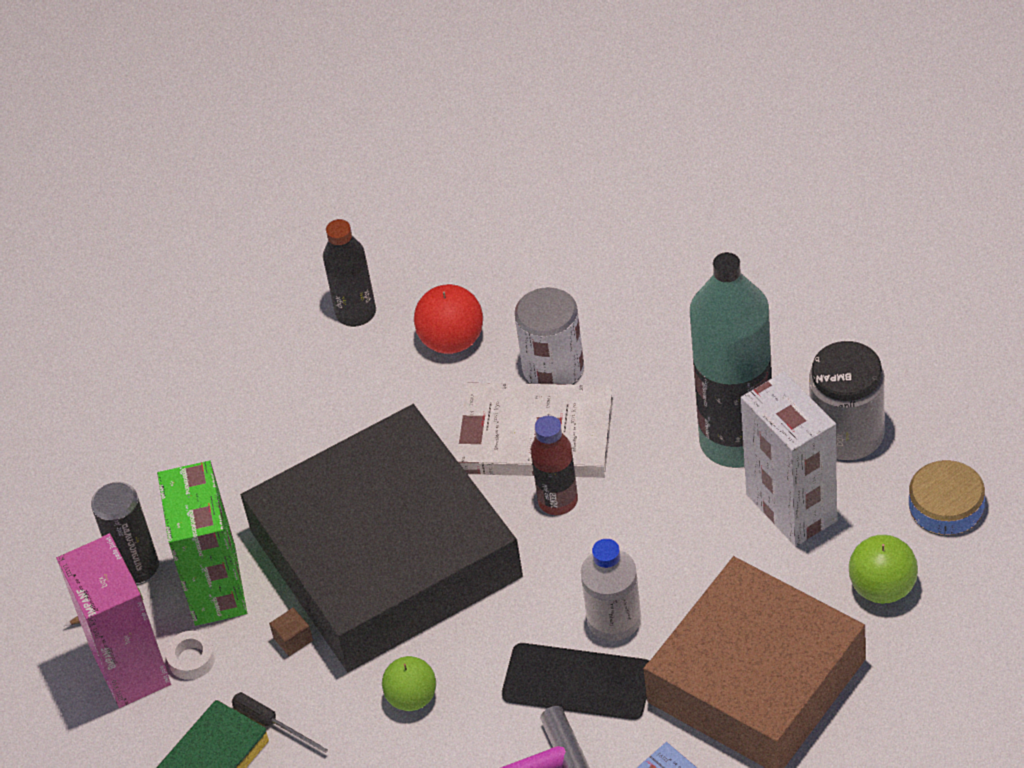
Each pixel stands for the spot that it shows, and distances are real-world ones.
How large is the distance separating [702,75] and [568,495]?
708mm

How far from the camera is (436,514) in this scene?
3.28m

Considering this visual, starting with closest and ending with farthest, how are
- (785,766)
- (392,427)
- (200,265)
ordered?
(785,766)
(392,427)
(200,265)

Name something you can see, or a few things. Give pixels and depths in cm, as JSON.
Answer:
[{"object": "phone", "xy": [576, 681], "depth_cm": 319.8}, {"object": "can", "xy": [946, 497], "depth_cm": 327.1}]

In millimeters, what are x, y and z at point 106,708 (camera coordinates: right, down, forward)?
(-451, 361, 3244)

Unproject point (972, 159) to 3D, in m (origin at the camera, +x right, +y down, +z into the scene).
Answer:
(0.573, -0.279, 3.632)

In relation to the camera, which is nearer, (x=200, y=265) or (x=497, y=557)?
(x=497, y=557)

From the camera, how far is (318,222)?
144.53 inches

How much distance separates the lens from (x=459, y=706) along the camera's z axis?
3.20 metres

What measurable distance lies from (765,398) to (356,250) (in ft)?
1.86

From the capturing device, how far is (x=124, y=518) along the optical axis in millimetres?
3248

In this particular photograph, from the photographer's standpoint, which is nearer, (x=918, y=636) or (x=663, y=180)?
(x=918, y=636)

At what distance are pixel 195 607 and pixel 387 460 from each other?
0.899 feet

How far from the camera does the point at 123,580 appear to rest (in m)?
3.13

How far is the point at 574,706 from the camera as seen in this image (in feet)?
10.43

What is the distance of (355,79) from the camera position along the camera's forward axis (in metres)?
3.82

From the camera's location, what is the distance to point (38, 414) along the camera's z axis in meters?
3.52

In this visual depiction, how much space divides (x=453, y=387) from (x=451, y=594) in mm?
329
